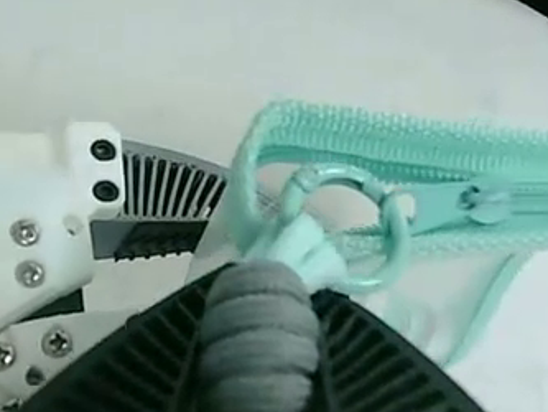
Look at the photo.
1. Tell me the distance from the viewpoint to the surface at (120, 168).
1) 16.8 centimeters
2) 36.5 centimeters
1
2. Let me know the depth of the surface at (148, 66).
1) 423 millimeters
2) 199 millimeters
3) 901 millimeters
1
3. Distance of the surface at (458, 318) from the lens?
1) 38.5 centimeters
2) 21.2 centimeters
1
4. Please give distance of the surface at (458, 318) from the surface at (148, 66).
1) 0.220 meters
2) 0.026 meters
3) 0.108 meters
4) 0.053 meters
1
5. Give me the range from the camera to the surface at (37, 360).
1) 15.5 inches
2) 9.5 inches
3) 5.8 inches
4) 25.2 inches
3
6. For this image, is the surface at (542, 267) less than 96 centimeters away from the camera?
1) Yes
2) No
1
